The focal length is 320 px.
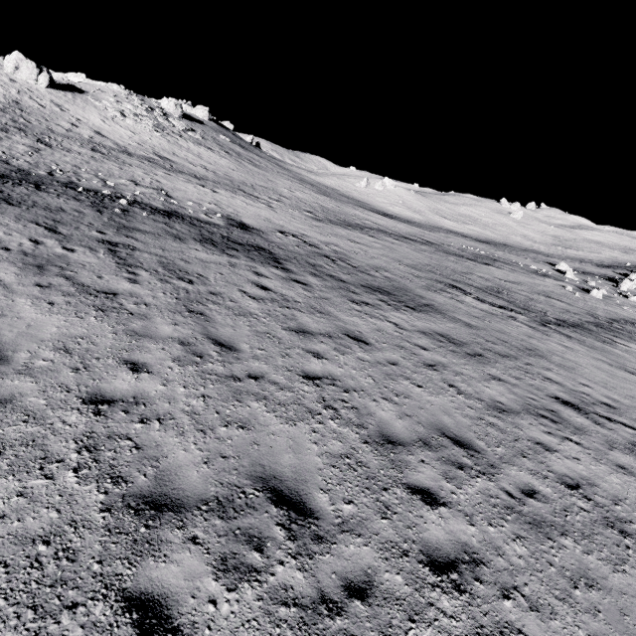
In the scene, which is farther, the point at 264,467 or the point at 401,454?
the point at 401,454

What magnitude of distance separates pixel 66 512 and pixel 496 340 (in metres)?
14.0

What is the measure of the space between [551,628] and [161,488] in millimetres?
5387

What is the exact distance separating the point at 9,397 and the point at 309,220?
2427 centimetres

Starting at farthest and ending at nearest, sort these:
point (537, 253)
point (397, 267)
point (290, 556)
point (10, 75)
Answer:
point (537, 253), point (10, 75), point (397, 267), point (290, 556)

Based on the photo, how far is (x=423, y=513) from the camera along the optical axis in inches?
199

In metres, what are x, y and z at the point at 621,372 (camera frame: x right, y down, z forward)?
(13.14, 2.34, 13.77)

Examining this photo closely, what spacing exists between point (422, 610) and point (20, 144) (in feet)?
100

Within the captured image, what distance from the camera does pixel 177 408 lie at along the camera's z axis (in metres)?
5.60

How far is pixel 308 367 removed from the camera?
781 cm

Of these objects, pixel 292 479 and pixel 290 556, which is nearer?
pixel 290 556

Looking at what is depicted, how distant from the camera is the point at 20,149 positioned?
19797 mm

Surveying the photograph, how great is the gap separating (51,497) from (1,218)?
1139 cm

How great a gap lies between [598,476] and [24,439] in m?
10.8

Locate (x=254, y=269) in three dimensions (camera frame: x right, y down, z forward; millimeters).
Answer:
(-2555, -1951, 12875)

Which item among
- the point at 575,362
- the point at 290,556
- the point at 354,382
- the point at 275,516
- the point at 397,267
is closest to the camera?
the point at 290,556

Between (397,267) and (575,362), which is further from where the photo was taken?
(397,267)

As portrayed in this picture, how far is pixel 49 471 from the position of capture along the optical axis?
4.14m

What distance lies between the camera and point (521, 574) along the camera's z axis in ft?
15.1

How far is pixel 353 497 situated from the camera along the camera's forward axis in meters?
4.98

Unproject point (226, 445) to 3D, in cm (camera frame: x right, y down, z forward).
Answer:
(-150, 209, 520)

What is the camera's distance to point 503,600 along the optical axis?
13.8ft

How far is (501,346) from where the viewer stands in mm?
12625
